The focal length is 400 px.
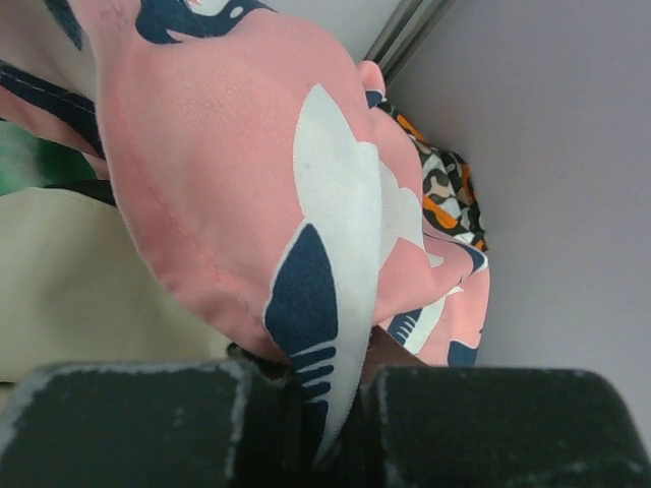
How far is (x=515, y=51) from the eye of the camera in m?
0.331

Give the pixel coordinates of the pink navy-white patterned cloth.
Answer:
(204, 154)

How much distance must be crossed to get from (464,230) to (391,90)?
0.636 ft

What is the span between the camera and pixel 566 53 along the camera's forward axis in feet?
0.974

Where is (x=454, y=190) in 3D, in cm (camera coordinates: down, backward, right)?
(-6.2, -43.8, 13.6)

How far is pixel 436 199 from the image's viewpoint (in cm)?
42.1

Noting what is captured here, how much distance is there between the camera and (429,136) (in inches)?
17.66

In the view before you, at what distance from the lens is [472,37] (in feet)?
1.182

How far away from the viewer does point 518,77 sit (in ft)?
1.100

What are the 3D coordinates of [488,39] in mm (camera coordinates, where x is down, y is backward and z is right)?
(-183, -347, 140)

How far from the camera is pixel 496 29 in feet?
1.107

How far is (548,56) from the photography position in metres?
0.309
